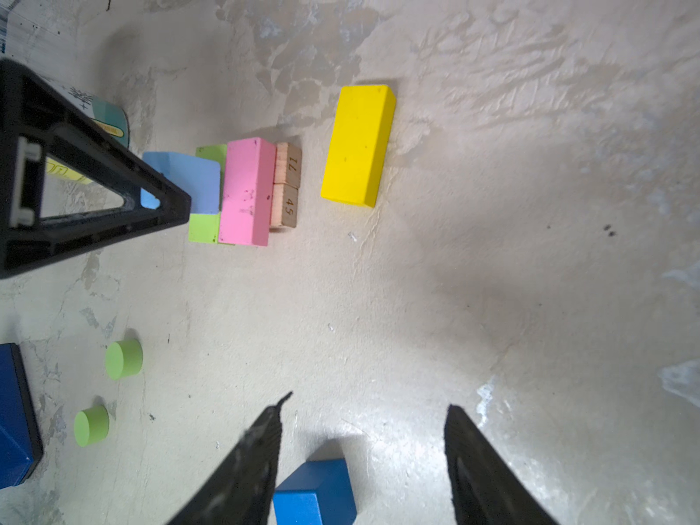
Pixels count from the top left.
Euclidean the point at (21,347)–the dark-blue cube at (316,491) (inches):
19
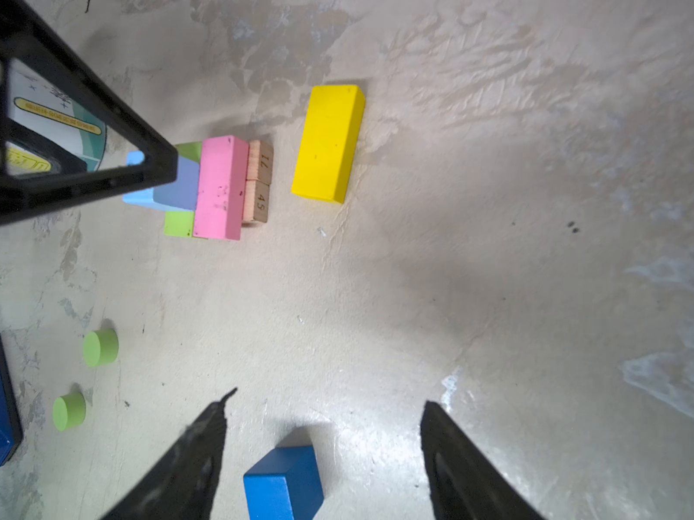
Euclidean the point at (642,362)–the point at (247,300) (inches):
8
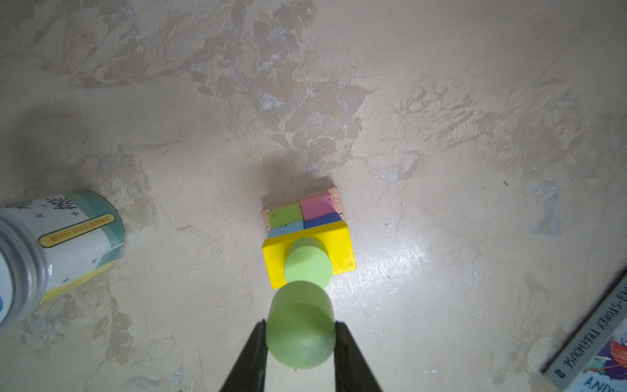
Euclidean the lime cylinder at (307,266)–the round tin at (51,251) (inches):
7
